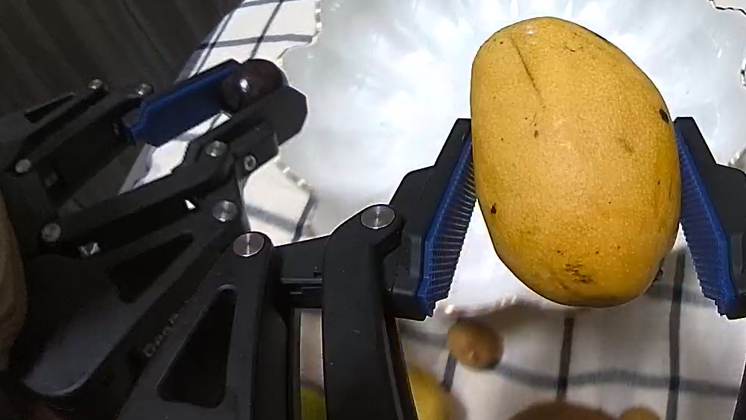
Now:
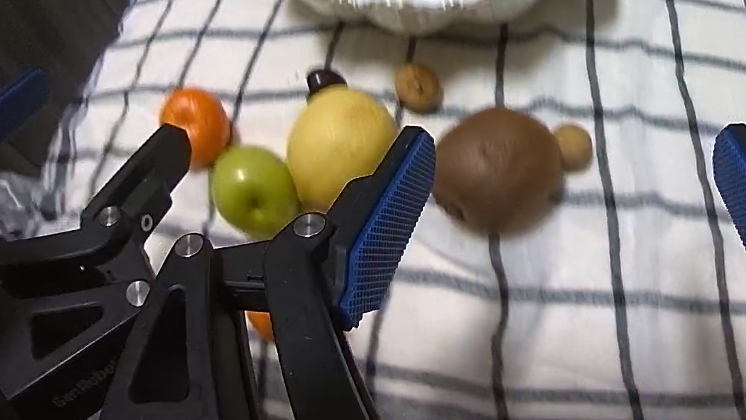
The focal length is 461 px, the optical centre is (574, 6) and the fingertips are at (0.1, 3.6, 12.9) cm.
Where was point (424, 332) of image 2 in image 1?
out of view
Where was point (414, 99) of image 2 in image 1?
[468, 362]
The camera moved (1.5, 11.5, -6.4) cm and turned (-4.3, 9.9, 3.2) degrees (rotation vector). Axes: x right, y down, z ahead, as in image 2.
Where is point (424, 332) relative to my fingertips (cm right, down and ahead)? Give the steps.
Match in image 1: out of view, so can't triangulate
Depth ≈ 16.4 cm
Right of the camera ≈ -6.9 cm
Down from the camera ≈ 14.9 cm
From the fingertips = (right, down, depth) - fingertips = (-6.9, 14.9, 16.4) - (0.1, 3.6, 12.9) = (-7.0, 11.3, 3.5) cm
Between the fingers? no
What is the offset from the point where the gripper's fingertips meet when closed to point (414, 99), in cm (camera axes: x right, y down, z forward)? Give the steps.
Match in image 1: (468, 362)
Lens distortion: too large to triangulate
Depth ≈ 23.8 cm
Right of the camera ≈ -8.8 cm
Down from the camera ≈ 5.1 cm
From the fingertips = (right, down, depth) - fingertips = (-8.8, 5.1, 23.8) - (0.1, 3.6, 12.9) = (-8.9, 1.5, 10.9) cm
Between the fingers? no
